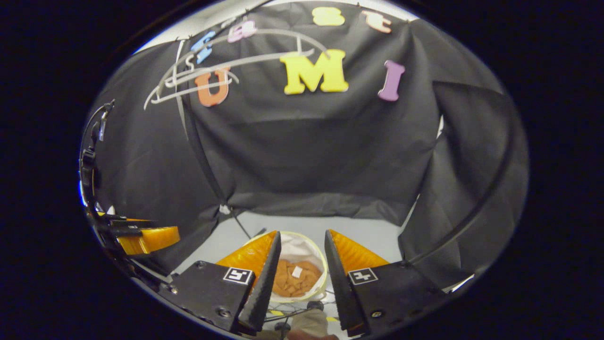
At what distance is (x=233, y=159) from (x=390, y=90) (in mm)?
1097

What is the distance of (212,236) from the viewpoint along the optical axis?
3.750ft

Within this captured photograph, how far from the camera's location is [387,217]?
115.0cm

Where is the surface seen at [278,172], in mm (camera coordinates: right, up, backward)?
(-174, 16, -1020)

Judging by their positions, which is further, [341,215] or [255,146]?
[341,215]

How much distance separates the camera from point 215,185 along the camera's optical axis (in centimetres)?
96.7

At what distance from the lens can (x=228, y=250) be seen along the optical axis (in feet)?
3.373

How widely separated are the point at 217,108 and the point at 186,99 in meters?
0.298

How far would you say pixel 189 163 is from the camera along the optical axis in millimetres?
786

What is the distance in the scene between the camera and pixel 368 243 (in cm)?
103.4

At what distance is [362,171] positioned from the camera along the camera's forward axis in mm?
995

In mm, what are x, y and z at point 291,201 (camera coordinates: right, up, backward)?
(-99, -259, -1244)

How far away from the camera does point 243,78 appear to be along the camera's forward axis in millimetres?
627

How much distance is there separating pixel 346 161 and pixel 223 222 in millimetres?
1267

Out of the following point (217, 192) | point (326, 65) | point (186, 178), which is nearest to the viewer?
point (326, 65)

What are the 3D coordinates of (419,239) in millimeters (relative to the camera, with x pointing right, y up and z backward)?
(778, -499, -700)

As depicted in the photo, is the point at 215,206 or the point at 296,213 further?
the point at 296,213

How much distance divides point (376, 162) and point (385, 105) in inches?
16.78

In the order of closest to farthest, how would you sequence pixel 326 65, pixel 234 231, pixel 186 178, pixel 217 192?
pixel 326 65 → pixel 186 178 → pixel 217 192 → pixel 234 231

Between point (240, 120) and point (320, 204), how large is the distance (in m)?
0.960

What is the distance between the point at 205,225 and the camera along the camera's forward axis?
111.8 centimetres

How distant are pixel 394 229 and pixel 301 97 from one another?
137.4 cm

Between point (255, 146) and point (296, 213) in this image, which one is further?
point (296, 213)
